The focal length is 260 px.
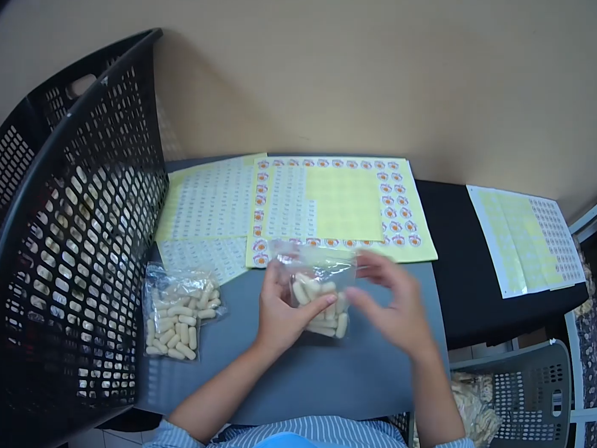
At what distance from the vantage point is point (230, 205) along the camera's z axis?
1.567 feet

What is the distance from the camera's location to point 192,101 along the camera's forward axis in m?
0.421

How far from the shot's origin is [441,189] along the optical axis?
0.627 m

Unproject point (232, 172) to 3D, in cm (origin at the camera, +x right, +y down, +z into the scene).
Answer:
(-13.5, -10.6, 52.0)

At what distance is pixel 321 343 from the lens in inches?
13.99

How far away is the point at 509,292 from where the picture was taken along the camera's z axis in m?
0.453

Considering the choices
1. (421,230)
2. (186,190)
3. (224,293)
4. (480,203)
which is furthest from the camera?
(480,203)

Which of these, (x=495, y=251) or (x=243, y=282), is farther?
(x=495, y=251)

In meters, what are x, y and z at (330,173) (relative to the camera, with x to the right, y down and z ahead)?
(0.062, -0.101, 0.516)

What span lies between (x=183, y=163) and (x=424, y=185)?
598 mm

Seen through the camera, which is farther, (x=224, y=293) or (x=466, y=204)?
(x=466, y=204)

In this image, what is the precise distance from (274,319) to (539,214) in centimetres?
86.9

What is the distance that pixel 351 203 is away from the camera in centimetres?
47.7

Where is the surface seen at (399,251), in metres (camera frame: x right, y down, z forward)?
(0.171, 0.045, 0.424)

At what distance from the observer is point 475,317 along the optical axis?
528 mm

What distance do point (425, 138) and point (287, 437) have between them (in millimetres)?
631

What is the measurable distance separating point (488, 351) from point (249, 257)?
168.3 centimetres

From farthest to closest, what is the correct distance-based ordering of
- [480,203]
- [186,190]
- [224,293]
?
[480,203] > [186,190] > [224,293]

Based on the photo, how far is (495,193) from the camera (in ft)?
1.983

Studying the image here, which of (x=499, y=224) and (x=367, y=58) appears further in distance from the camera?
(x=499, y=224)

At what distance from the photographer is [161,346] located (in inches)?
12.50

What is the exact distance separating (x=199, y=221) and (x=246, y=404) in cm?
32.0

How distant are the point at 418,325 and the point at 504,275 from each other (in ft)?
1.420
